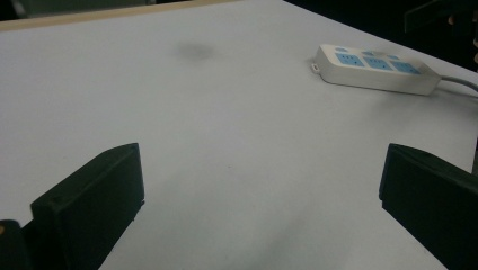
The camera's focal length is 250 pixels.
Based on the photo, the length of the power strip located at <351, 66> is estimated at 172 mm.
